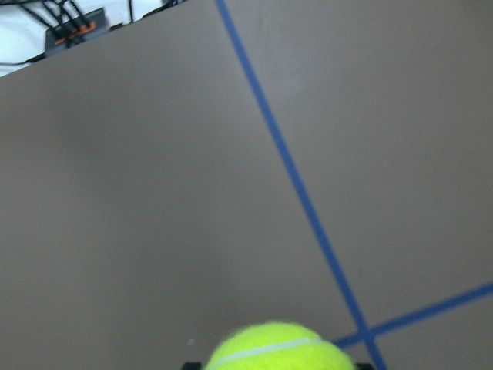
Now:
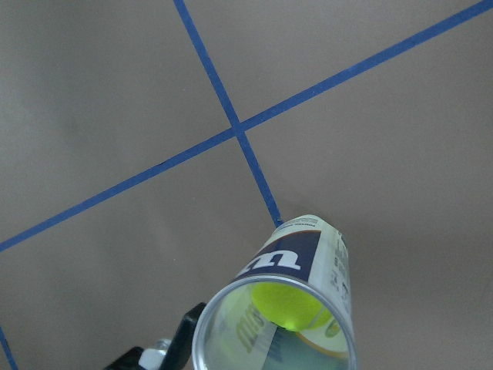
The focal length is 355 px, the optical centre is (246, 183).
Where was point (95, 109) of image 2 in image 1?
out of view
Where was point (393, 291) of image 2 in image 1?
out of view
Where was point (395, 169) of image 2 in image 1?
out of view
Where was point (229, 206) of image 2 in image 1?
out of view
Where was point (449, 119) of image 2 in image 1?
out of view
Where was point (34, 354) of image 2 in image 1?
out of view
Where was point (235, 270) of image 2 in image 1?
out of view
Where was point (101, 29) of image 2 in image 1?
out of view
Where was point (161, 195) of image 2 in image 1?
out of view
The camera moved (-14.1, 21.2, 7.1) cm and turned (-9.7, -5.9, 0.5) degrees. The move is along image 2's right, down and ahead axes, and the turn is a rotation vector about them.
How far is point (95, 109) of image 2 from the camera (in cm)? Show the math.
Same point in image 1: out of view, so can't triangulate
Depth ≈ 40.6 cm
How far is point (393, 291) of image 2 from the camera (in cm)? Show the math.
Same point in image 1: out of view, so can't triangulate
Depth ≈ 34.9 cm
